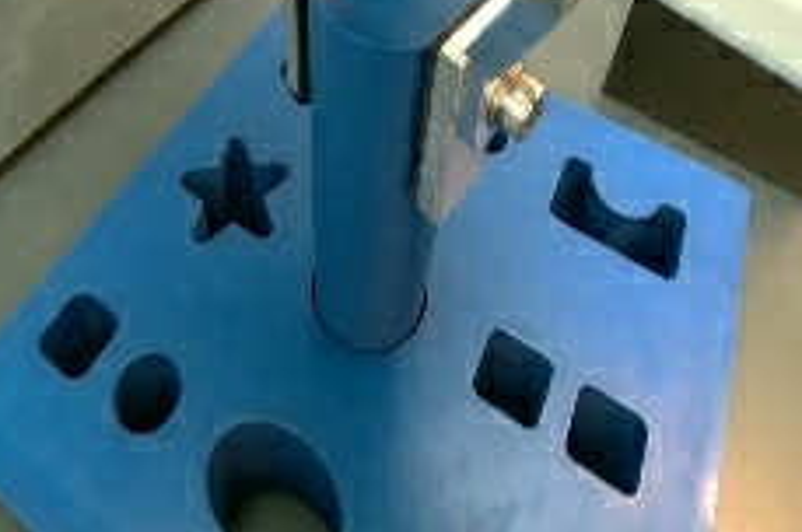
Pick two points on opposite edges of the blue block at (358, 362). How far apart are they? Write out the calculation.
True size ~ 24.3 cm
Edges: (12, 321), (722, 405)
Size in pixels = sqrt((722 - 12)**2 + (405 - 321)**2) = 715 px
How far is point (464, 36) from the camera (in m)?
0.11
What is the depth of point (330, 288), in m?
0.17
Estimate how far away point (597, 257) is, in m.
0.20
